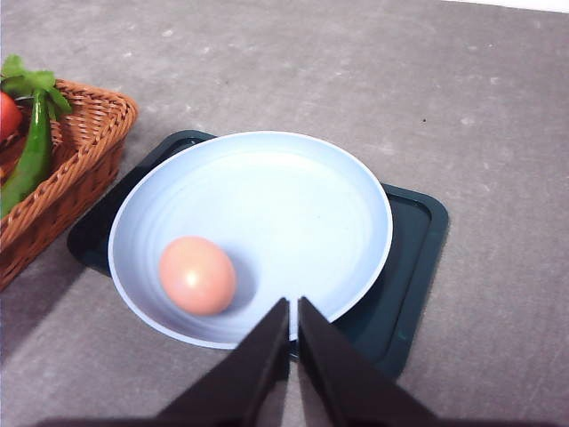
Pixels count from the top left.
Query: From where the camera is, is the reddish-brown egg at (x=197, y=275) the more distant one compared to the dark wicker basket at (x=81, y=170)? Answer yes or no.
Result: no
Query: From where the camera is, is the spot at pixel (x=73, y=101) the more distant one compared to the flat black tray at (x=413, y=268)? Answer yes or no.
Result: yes
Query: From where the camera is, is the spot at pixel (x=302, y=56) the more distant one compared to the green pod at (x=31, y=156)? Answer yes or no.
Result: yes
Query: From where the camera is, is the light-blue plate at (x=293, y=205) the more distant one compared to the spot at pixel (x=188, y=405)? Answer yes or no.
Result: yes
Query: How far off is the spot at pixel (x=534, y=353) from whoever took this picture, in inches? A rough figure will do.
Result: about 10 in
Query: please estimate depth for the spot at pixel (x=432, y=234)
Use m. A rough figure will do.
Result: about 0.30 m
